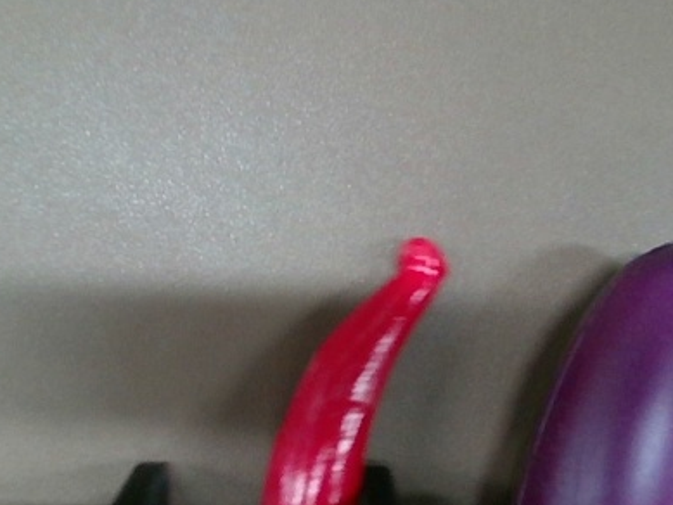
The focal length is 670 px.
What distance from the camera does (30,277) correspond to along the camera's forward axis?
0.489ft

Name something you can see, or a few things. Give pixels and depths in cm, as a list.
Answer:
- eggplant [646, 412]: 13.6 cm
- chili [343, 412]: 13.9 cm

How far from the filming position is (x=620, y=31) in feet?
0.57

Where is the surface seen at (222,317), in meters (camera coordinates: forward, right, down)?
(0.156, -0.027, 0.015)

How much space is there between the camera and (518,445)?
6.63 inches

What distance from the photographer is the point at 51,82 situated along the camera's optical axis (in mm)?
150

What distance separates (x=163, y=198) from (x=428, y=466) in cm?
9.0

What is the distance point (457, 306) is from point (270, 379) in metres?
0.05

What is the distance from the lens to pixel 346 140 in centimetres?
16.1

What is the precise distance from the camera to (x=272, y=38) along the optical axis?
6.23 inches

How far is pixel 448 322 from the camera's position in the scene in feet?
0.54

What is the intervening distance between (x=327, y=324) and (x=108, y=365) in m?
0.05

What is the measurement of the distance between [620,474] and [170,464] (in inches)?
3.81

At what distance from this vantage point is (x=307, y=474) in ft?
0.45

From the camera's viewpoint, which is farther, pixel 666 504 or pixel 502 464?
pixel 502 464

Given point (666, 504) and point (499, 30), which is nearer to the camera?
point (666, 504)

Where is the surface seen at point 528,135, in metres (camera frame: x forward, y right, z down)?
(0.169, 0.048, -0.029)
